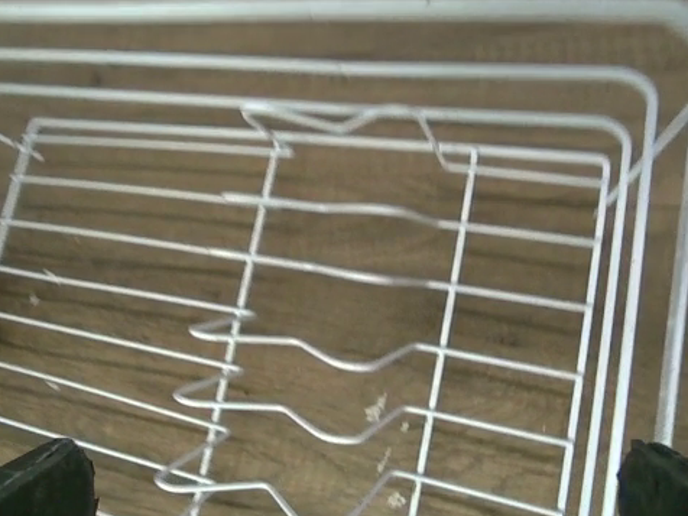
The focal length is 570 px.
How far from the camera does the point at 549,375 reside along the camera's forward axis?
271 mm

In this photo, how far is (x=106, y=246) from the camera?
36.5cm

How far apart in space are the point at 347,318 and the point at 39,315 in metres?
0.210

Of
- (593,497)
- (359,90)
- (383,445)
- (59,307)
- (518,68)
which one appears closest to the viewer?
(593,497)

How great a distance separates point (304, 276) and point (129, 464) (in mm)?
150

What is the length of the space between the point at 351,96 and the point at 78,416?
25.6 cm

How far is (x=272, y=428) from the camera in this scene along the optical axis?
305 millimetres

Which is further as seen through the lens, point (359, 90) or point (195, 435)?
point (359, 90)

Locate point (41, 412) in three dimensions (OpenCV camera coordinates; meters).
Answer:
(-0.189, 0.097, 0.349)

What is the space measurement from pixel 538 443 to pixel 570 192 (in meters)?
0.126

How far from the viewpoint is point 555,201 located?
0.291 meters

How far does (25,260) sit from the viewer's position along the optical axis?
0.381 meters

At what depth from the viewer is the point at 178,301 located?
0.338 m

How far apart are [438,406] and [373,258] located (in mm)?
86

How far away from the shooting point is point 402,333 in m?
0.297

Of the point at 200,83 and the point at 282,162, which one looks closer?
the point at 282,162

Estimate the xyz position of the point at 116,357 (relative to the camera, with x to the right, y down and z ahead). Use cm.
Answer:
(-13.9, 6.1, 34.3)

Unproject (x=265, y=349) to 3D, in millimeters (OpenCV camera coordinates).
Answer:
(-44, 51, 317)

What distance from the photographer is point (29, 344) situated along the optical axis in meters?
0.364

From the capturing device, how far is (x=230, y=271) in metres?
0.335

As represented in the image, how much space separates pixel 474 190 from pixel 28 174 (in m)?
0.310

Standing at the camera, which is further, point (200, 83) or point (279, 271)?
point (200, 83)

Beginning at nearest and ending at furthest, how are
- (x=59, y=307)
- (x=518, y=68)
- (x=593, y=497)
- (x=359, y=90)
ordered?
(x=593, y=497) → (x=518, y=68) → (x=359, y=90) → (x=59, y=307)
